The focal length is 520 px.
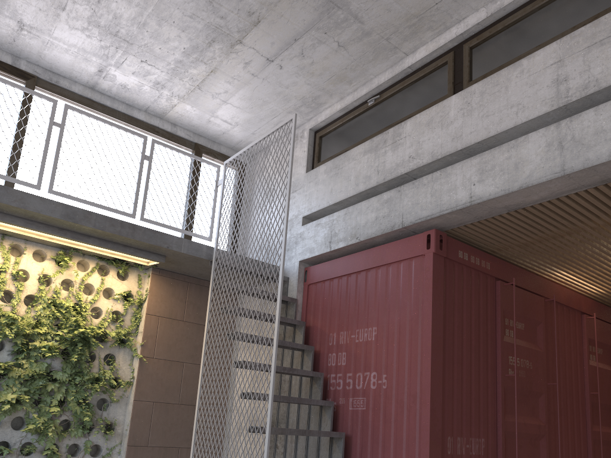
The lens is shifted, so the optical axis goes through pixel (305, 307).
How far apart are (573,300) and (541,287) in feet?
2.51

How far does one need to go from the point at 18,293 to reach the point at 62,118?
6.07 ft

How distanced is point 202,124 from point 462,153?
3.70m

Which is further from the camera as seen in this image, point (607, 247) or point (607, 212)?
point (607, 247)

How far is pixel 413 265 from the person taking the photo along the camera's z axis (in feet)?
16.1

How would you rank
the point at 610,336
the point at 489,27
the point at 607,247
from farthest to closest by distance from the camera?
the point at 610,336 > the point at 607,247 > the point at 489,27

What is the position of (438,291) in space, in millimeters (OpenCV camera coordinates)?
(1199, -148, 4706)

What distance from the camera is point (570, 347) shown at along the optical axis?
6191mm

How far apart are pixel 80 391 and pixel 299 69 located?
426cm

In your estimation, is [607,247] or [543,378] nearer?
[607,247]

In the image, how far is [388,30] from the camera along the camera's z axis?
16.5 ft

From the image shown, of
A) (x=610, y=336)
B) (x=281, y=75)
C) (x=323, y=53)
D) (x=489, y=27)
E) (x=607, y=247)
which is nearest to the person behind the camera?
(x=489, y=27)

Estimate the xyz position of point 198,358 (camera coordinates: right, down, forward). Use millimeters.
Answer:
(-1331, 626, 6504)

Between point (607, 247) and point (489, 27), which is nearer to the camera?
point (489, 27)

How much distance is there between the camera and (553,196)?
411cm

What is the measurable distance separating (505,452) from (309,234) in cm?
313

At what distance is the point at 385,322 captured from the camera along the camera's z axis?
16.6ft

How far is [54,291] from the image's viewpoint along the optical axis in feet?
18.8

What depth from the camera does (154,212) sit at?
6617mm

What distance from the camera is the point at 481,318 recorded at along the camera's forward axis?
5122mm

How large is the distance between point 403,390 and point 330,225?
2111 mm

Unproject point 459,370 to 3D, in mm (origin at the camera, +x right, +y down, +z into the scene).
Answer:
(1411, 575, 4786)

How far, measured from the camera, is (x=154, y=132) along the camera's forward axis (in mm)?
6750
